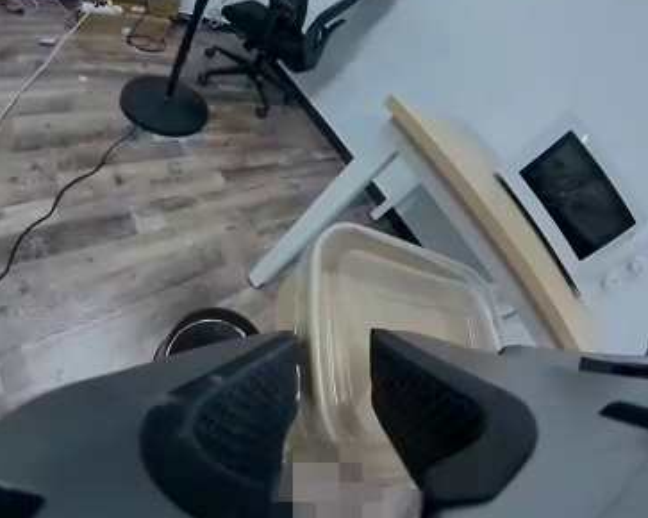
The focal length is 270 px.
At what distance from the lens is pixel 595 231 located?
0.504 m

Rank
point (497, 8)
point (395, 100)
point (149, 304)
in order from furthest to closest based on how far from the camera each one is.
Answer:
point (497, 8) → point (149, 304) → point (395, 100)

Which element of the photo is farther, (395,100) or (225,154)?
(225,154)

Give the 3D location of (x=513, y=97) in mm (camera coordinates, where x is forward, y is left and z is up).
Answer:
(1096, -1021, 828)

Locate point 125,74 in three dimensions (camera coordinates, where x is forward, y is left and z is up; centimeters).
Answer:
(104.4, 106.3, 90.3)

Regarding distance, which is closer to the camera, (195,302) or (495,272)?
(495,272)

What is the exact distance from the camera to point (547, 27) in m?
0.822

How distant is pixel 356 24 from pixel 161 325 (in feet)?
6.656

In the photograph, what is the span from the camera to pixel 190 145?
3.644ft

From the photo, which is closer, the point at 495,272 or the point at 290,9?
the point at 495,272

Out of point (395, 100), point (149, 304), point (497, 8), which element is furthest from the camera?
point (497, 8)

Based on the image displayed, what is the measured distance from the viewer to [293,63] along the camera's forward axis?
4.351 ft

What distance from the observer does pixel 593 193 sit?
48.0cm

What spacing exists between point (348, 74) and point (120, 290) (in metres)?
1.813

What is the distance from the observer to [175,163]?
1.026 metres

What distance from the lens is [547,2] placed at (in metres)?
0.753

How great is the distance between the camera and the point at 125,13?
105.1 centimetres

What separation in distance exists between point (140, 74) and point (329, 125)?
128.9 centimetres

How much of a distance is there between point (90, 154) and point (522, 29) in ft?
6.920

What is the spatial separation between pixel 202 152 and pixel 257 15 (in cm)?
86.6

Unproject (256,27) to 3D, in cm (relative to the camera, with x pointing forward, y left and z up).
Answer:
(113.7, 39.7, 123.8)

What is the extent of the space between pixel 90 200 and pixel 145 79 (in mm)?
785

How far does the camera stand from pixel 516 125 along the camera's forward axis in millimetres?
1149
